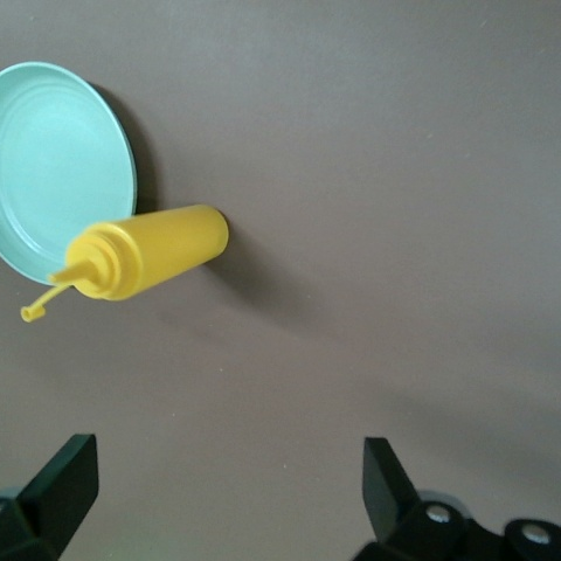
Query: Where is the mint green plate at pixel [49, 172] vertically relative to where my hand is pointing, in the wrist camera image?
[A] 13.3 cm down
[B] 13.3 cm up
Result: [B] 13.3 cm up
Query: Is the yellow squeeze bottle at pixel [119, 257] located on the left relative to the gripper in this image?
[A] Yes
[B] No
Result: [A] Yes
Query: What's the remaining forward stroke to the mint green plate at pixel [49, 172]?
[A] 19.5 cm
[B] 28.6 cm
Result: [B] 28.6 cm
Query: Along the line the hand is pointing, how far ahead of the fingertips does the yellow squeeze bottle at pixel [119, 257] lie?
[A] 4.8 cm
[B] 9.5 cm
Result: [B] 9.5 cm
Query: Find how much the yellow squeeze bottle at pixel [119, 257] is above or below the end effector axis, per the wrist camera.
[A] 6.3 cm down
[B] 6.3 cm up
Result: [B] 6.3 cm up
